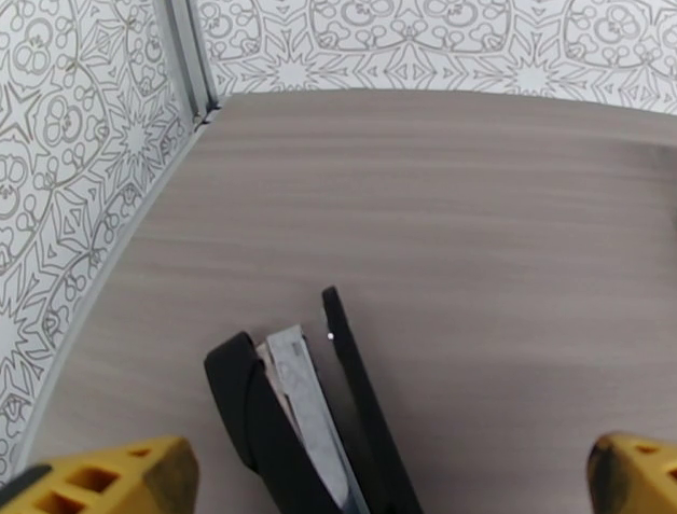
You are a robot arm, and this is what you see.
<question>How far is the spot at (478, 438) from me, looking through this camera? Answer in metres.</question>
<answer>Approximately 0.178 m.</answer>
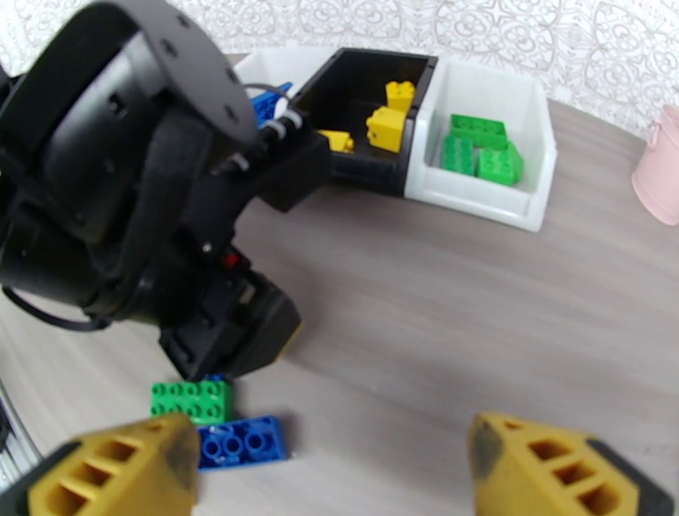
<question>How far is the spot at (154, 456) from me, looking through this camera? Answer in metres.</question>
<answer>Approximately 0.064 m.</answer>
